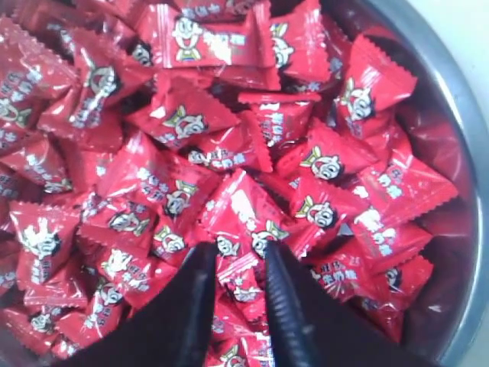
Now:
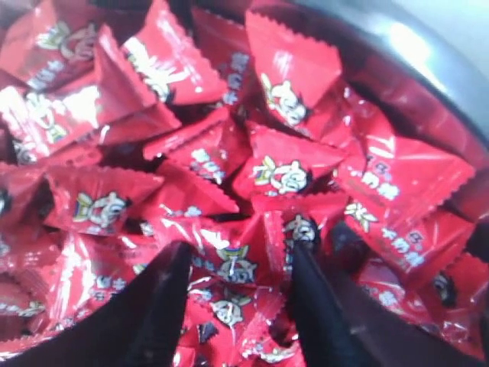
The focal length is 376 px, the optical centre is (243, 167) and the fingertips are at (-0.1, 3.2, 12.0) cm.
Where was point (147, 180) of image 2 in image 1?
[228, 118]
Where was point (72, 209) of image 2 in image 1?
[168, 114]
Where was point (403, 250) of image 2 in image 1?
[378, 242]
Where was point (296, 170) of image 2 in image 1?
[333, 163]
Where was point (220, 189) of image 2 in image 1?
[267, 150]
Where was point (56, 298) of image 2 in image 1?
[107, 180]
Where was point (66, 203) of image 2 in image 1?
[165, 108]
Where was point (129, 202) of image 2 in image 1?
[206, 128]
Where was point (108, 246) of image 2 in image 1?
[164, 157]
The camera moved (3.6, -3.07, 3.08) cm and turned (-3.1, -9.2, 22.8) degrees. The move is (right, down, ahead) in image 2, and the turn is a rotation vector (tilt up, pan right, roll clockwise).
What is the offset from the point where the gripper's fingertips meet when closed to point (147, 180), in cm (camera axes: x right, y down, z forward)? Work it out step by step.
Match in image 1: (228, 118)
Lens distortion: small
Without the rotation = (228, 118) rotated by (3.1, 9.2, -22.8) degrees = (265, 95)
Disparity in x = 265 - 147 = 118 px
Pixels from centre = 265 - 243 = 22 px
Depth = (focal length * move right - pixels from centre * move ahead) / disparity = (376 * 3.6 - 22 * 3.08) / 118 = (1353.6 - 67.76) / 118 = 1285.84 / 118 = 10.9 cm
Right of the camera = (x - centre x) * depth / focal length = (147 - 243) * 10.9 / 376 = -2.8 cm
Down from the camera = (y - centre y) * depth / focal length = (180 - 167) * 10.9 / 376 = 0.4 cm
Offset = (right, down, depth) - fingertips = (-2.8, 0.4, 10.9) - (-0.1, 3.2, 12.0) = (-2.7, -2.8, -1.1) cm
Would closing now pinch that exact spot? no
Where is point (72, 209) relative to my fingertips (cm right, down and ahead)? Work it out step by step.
Match in image 1: (168, 114)
Lens distortion: small
Without the rotation = (168, 114) rotated by (3.1, 9.2, -22.8) degrees = (209, 116)
Disparity in x = 209 - 72 = 137 px
Pixels from centre = 209 - 243 = -34 px
Depth = (focal length * move right - pixels from centre * move ahead) / disparity = (376 * 3.6 - (-34) * 3.08) / 137 = (1353.6 - (-104.72)) / 137 = 1458.32 / 137 = 10.6 cm
Right of the camera = (x - centre x) * depth / focal length = (72 - 243) * 10.6 / 376 = -4.8 cm
Down from the camera = (y - centre y) * depth / focal length = (209 - 167) * 10.6 / 376 = 1.2 cm
Offset = (right, down, depth) - fingertips = (-4.8, 1.2, 10.6) - (-0.1, 3.2, 12.0) = (-4.7, -2.0, -1.4) cm
Would closing now pinch that exact spot? no
